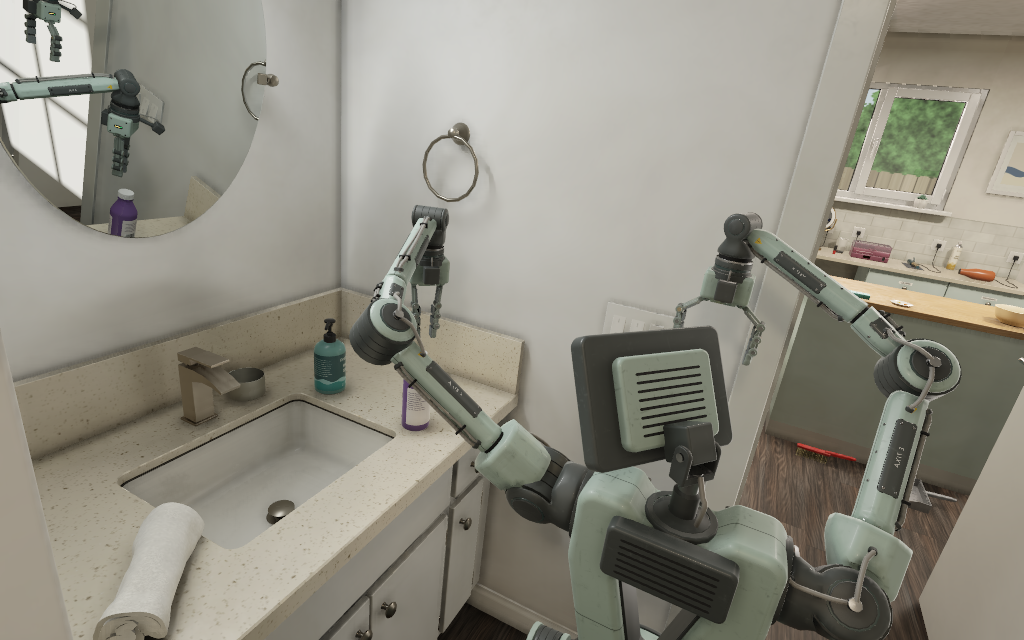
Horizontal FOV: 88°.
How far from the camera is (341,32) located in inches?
56.86

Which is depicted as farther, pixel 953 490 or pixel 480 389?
pixel 953 490

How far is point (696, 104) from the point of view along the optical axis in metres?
1.11

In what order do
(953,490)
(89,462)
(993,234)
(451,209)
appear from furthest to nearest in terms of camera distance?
1. (993,234)
2. (953,490)
3. (451,209)
4. (89,462)

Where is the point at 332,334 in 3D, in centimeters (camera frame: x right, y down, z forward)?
(-45.4, 3.7, 134.3)

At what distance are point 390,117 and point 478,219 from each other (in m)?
0.38

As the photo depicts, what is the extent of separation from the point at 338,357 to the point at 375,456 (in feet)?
1.02

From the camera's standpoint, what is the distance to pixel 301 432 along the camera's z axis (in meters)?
1.39

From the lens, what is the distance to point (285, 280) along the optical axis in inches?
58.36

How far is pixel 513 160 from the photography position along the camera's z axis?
1.32m

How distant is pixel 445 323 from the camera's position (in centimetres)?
152.0

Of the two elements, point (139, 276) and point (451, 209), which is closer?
point (139, 276)

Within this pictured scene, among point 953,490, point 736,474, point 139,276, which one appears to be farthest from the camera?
point 953,490

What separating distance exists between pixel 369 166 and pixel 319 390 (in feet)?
2.12

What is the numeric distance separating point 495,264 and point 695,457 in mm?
844

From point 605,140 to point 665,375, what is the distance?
66.8 cm

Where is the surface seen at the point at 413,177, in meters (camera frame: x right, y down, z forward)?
(-0.271, -0.393, 1.464)

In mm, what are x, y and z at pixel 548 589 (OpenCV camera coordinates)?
(113, 832, 1639)

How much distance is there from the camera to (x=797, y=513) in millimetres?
2452

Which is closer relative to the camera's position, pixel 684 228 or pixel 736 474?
pixel 684 228

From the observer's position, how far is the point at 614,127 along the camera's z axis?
3.918 feet

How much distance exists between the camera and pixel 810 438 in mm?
3016

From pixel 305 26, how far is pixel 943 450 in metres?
3.39
